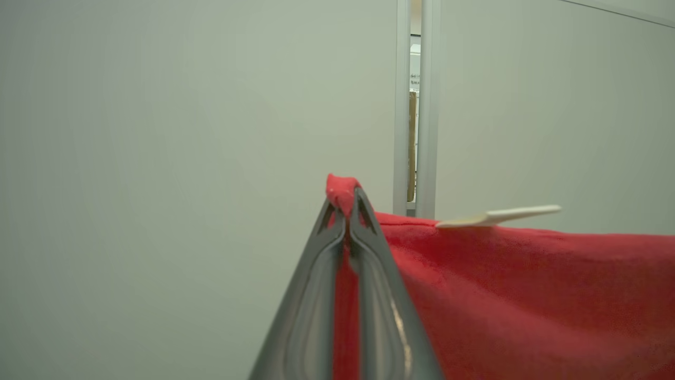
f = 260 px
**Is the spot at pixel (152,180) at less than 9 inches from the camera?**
No.

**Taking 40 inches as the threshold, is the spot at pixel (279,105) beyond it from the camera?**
No.

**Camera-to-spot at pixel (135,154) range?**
Roughly 18.7 inches.

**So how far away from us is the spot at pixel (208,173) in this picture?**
Roughly 19.3 inches.

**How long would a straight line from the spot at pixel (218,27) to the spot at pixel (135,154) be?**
Roughly 11.4 inches.

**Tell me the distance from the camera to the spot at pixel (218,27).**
Roughly 19.2 inches.

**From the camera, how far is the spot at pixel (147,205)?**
Roughly 18.9 inches.

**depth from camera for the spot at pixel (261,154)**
Roughly 19.7 inches.

